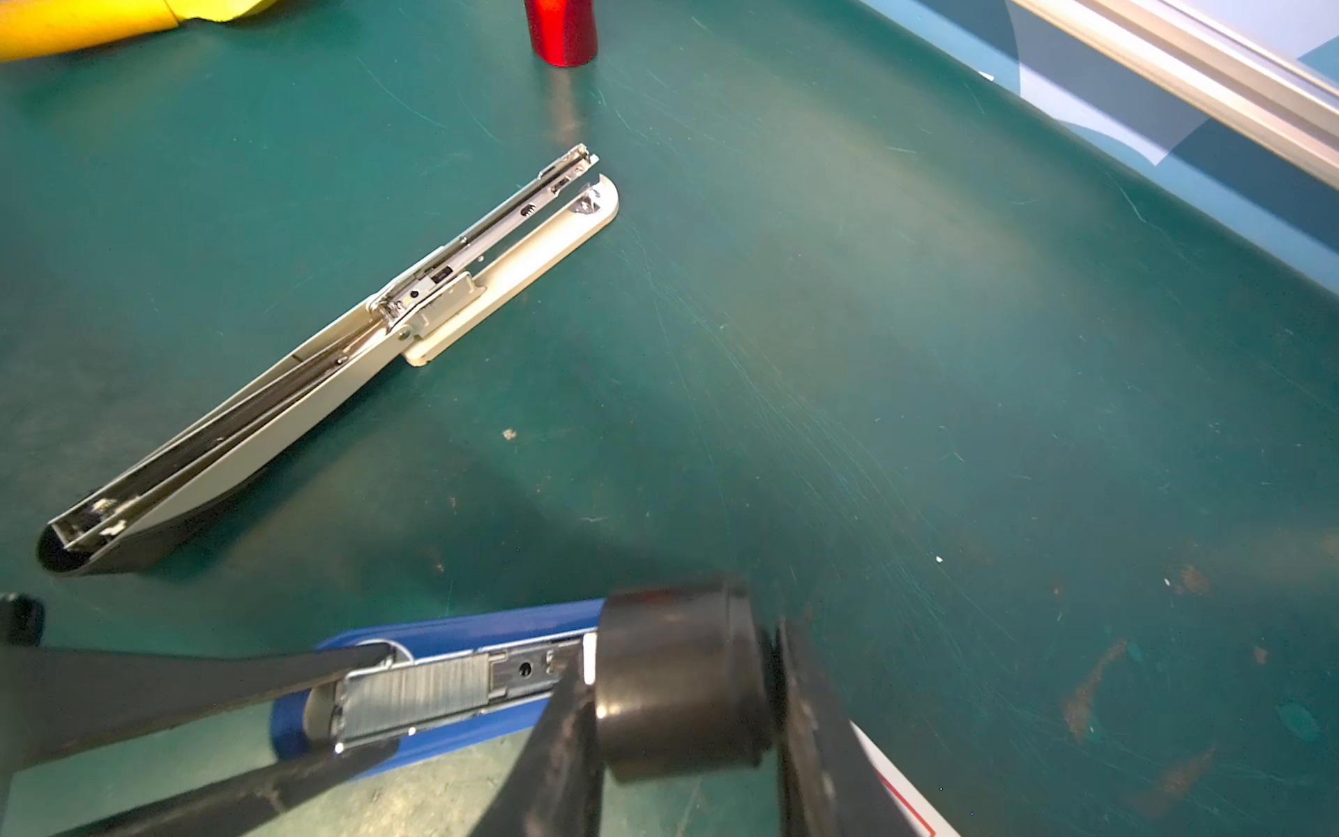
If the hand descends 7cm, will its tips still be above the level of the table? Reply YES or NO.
YES
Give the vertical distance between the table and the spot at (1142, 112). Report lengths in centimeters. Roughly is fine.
3cm
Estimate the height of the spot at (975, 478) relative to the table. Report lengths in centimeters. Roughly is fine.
0cm
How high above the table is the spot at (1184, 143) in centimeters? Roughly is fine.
3cm
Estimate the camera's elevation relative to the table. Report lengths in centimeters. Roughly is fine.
23cm
